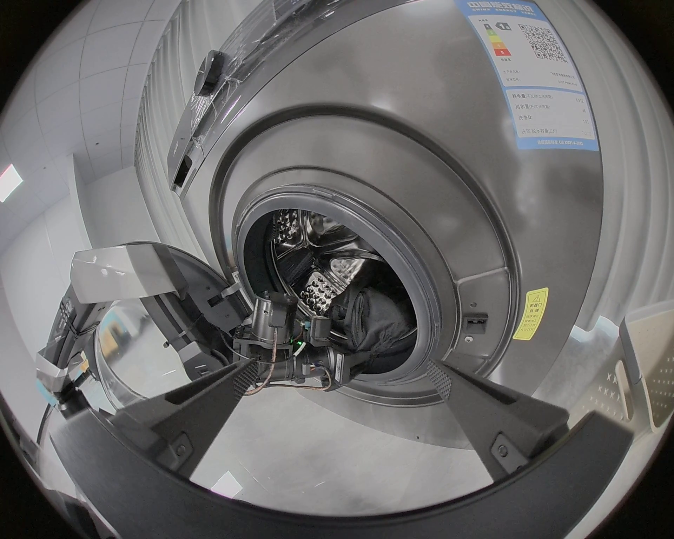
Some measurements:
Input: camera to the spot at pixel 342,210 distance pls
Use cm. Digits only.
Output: 14.7
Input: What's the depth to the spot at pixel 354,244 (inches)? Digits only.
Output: 20.0
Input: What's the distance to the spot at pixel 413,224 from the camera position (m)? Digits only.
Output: 0.129
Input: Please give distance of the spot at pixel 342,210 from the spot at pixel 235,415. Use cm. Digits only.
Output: 86.9
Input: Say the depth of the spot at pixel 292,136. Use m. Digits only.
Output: 0.134
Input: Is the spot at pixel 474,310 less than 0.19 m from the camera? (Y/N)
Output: Y.
